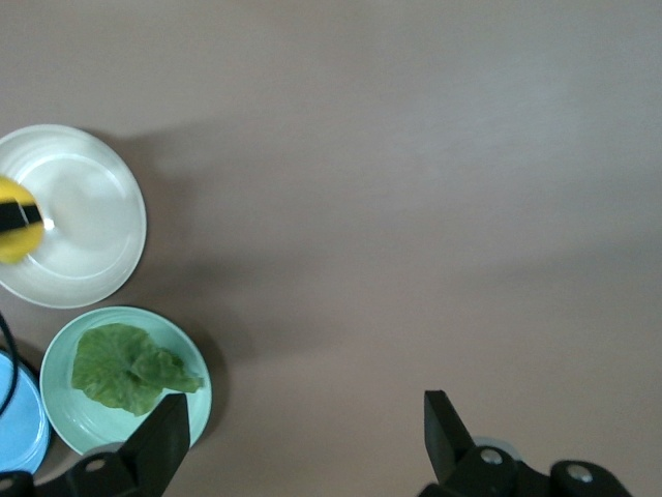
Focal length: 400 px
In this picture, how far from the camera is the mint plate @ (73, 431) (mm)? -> 450 millimetres
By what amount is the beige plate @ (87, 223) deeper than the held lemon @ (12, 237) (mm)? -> 63 millimetres
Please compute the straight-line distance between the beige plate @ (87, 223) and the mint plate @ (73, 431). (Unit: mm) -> 237 millimetres
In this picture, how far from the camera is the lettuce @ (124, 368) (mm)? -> 438 millimetres
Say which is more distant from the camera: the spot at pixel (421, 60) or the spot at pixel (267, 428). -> The spot at pixel (267, 428)
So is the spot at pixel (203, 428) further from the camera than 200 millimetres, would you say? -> Yep
